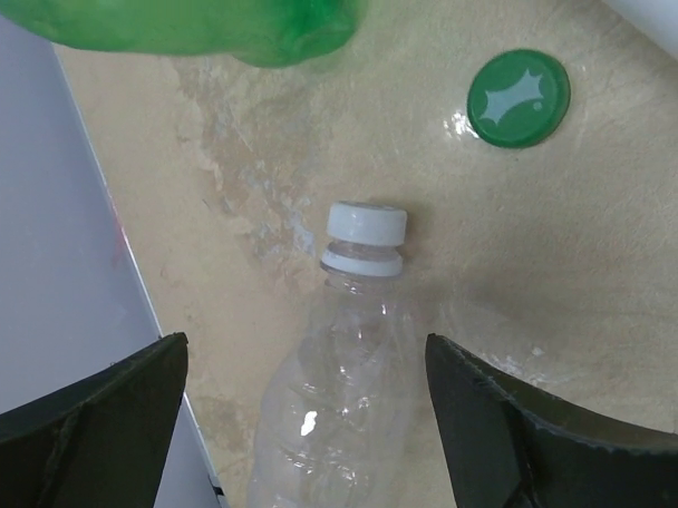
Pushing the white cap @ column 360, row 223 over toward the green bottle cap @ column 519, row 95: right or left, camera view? right
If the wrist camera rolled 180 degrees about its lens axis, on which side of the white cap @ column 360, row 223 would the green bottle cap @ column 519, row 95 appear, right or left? left
